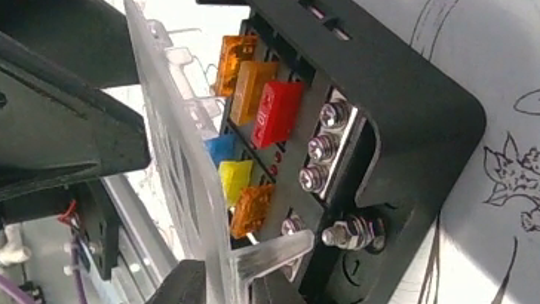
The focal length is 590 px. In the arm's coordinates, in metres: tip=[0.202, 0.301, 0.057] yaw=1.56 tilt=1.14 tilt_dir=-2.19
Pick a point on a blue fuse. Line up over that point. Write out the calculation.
Blue fuse: at (221, 147)
Going straight down, the gripper lands at: (302, 252)
Offset right in the image: about -0.038 m
Offset up in the image: about 0.023 m
Image right, in the arm's axes = (cos(yaw), sin(yaw)) = (cos(1.56), sin(1.56)) = (0.011, 1.000)
Image up, in the arm's axes = (-sin(yaw), cos(yaw)) = (-1.000, 0.011)
Move = offset right * image right + offset up * image up = -0.038 * (0.011, 1.000) + 0.023 * (-1.000, 0.011) = (-0.023, -0.038) m
Goal = tip + move = (0.202, 0.301) + (-0.023, -0.038) = (0.179, 0.263) m
Length of the move = sqrt((-0.023)^2 + (-0.038)^2) = 0.044 m
Lined up before moving (within 0.02 m)? 0.044 >= 0.02, so no
